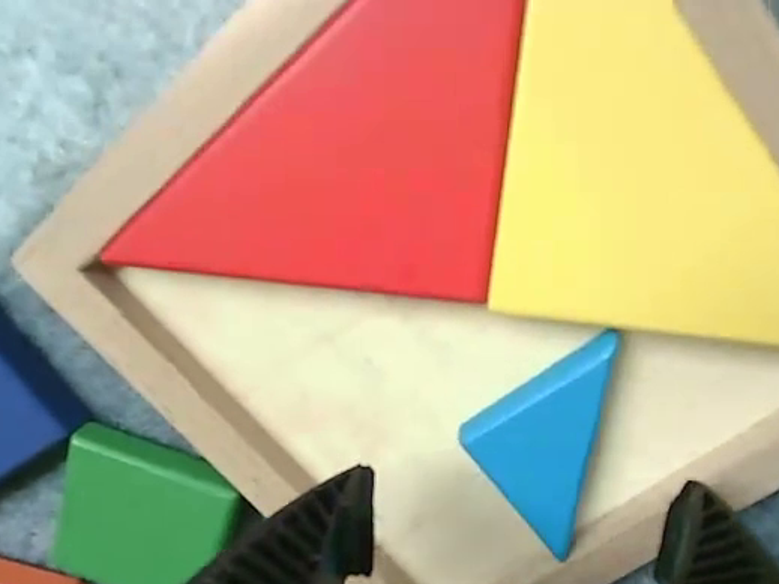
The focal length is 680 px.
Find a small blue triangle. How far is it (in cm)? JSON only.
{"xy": [544, 437], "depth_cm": 12.1}
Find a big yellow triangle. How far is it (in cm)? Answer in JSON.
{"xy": [647, 180], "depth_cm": 10.3}
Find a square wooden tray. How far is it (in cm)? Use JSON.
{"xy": [305, 392], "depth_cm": 13.1}
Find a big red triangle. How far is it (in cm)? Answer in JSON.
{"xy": [347, 149], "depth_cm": 10.7}
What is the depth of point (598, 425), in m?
0.120
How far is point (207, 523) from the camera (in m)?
0.137
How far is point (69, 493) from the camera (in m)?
0.139
